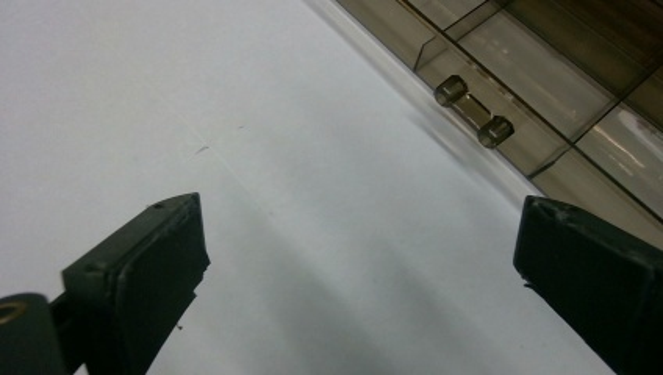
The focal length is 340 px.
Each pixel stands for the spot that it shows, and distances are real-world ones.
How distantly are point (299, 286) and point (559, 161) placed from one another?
5.01 inches

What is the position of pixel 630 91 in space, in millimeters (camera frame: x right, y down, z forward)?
(147, -47, 165)

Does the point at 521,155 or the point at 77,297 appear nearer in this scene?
the point at 77,297

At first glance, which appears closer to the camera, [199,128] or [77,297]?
[77,297]

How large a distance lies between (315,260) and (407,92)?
0.090m

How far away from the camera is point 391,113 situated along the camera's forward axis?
0.158 m

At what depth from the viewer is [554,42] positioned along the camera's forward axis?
0.175 meters

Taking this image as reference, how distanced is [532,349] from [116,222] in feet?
0.551

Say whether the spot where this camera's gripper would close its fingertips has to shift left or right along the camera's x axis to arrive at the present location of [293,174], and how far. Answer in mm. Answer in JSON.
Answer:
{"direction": "left", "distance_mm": 25}

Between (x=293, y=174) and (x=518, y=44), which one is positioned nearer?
(x=293, y=174)

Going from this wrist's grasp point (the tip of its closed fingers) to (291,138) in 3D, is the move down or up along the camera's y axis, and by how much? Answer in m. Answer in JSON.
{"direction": "up", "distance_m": 0.028}

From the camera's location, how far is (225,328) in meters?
0.124

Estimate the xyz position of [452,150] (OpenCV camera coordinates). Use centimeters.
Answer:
(5.5, -1.6, 15.3)

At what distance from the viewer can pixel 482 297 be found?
13.1cm

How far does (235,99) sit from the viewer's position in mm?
158

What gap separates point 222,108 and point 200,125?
0.013 m

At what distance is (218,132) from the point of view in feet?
0.497

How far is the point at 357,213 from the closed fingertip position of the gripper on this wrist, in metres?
0.029

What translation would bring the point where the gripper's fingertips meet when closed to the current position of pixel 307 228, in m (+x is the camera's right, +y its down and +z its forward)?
(-0.018, 0.010, 0.026)

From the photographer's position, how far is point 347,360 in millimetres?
122

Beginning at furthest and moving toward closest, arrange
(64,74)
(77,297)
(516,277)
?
(64,74), (516,277), (77,297)

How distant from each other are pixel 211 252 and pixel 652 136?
0.205 metres

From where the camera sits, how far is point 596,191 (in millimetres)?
148

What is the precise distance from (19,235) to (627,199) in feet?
0.830

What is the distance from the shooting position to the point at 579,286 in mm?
73

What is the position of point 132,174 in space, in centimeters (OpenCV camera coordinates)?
(-8.4, -0.5, 14.3)

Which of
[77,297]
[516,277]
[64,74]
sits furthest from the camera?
[64,74]
